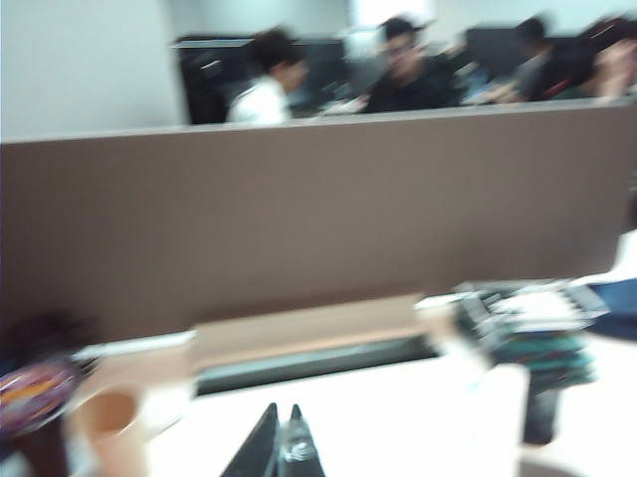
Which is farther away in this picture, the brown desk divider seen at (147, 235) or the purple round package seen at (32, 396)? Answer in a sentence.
Of the brown desk divider seen at (147, 235) and the purple round package seen at (32, 396), the one sitting further away is the brown desk divider.
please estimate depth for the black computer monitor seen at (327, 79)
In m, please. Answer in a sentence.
The depth of the black computer monitor seen at (327, 79) is 3.829 m.
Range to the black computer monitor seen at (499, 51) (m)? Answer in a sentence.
The camera sees the black computer monitor seen at (499, 51) at a depth of 3.565 m.
